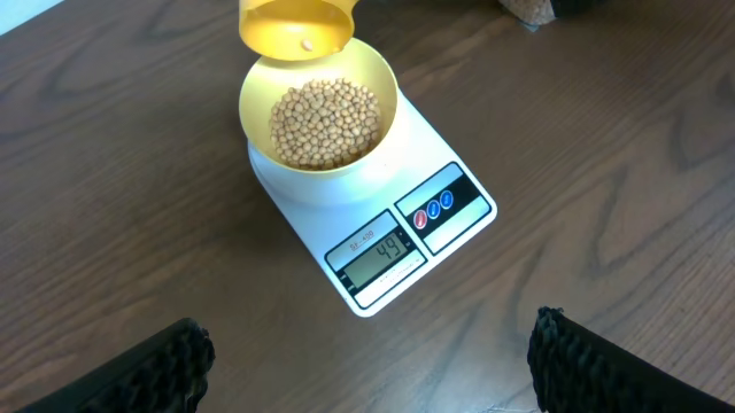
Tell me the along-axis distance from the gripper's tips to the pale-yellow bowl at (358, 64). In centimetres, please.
Roughly 25.7 cm ahead of the tips.
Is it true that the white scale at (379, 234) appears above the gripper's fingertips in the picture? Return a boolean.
True.
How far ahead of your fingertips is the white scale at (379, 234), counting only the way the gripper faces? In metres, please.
Roughly 0.198 m.
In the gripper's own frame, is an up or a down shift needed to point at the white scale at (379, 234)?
Go down.
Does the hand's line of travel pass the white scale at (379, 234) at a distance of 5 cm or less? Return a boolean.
False
